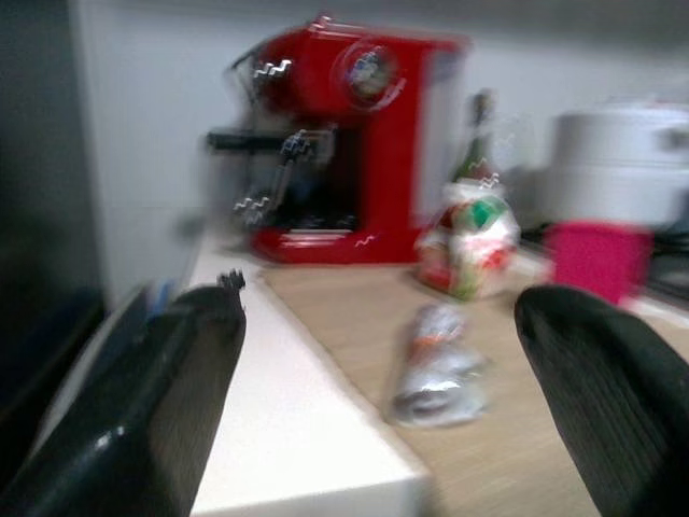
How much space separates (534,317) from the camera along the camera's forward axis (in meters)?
0.092

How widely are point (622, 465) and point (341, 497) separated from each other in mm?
150

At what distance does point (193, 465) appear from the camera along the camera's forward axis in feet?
0.241

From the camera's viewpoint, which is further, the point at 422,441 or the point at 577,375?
the point at 422,441

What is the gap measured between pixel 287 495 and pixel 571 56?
888 mm

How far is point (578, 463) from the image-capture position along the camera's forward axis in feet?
0.262

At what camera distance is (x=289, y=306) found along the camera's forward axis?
1.302 ft

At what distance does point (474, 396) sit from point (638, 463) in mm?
197

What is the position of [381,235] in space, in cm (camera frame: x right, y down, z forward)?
(4.0, -2.7, 51.8)

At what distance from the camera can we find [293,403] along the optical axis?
0.250 m

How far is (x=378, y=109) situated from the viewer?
48.3cm

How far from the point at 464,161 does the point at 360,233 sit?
269mm

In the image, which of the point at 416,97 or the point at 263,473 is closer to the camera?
the point at 263,473

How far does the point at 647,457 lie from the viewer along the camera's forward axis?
0.061 metres

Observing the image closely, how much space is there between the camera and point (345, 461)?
207mm

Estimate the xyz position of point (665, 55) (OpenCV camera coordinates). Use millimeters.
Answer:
(623, -397, 856)

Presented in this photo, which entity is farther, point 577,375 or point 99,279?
point 99,279
